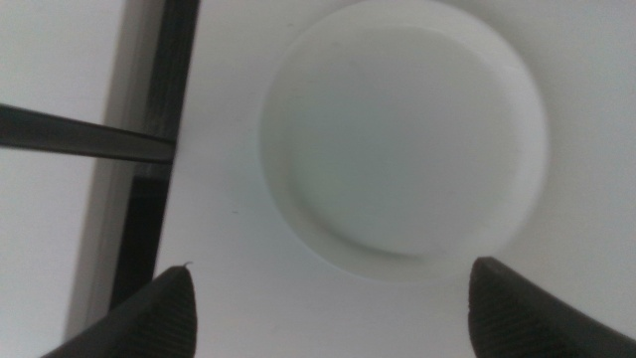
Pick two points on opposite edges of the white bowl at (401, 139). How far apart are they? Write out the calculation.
Real size ≈ 18.6 cm
Edge pixels: (260, 140), (548, 140)
Size in pixels = 548 − 260 = 288 px
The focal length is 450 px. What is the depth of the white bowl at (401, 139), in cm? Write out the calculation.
Distance = focal length × real size / size in pixels = 450 × 18.6 / 288 = 29.1 cm
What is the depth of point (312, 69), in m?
0.305
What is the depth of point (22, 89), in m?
0.319
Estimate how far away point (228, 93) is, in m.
0.312
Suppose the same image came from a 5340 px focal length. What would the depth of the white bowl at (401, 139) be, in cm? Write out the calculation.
Distance = focal length × real size / size in pixels = 5340 × 18.6 / 288 = 344.9 cm
